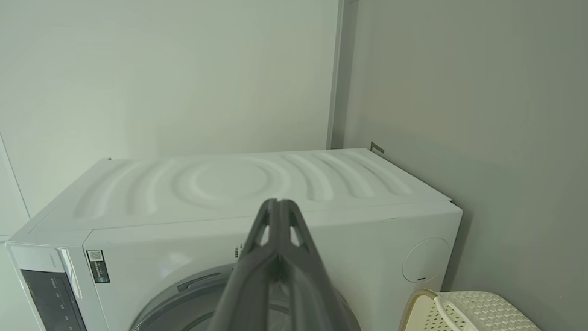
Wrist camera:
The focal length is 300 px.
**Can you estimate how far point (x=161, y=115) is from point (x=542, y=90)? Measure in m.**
0.885 m or so.

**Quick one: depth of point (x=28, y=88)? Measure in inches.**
30.1 in or so.

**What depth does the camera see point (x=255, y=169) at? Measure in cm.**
The depth is 68.4 cm.

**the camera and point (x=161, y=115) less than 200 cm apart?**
yes

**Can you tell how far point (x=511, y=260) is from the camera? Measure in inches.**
Somewhere near 19.5 in.

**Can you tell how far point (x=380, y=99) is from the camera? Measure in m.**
Roughly 0.886 m.

